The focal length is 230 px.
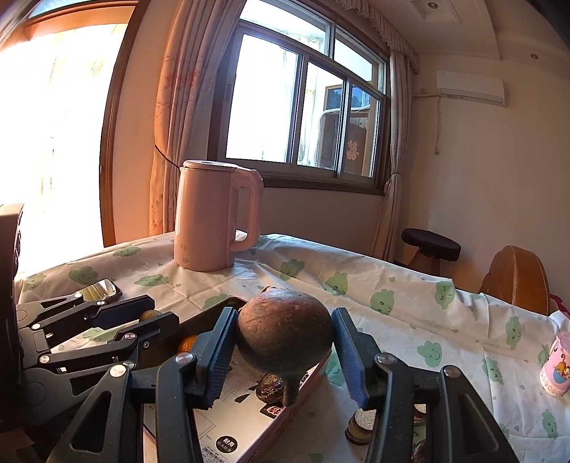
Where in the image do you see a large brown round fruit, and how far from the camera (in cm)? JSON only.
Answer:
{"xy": [284, 328], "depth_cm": 9.2}

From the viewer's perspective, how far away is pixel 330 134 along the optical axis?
178.5 centimetres

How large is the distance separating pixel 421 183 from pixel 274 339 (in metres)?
2.642

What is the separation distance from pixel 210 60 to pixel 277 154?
785 millimetres

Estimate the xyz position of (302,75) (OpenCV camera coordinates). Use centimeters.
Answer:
(12.4, -110.2, 137.1)

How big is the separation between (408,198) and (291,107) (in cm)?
166.2

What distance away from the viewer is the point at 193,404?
57 mm

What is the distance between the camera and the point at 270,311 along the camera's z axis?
0.098 m

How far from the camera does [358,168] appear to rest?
213.2 centimetres

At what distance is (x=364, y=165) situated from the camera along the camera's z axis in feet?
7.190

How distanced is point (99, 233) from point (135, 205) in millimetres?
241

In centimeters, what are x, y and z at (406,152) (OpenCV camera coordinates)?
(136.4, -91.7, 227.5)

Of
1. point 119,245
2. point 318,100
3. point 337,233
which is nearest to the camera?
point 119,245

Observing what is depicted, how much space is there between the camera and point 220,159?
121.1cm

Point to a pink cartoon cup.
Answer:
[560,364]

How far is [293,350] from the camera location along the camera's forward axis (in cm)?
8.9

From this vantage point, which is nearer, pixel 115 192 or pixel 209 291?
pixel 209 291

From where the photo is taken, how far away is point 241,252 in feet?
1.774

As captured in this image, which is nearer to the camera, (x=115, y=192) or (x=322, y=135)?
(x=115, y=192)
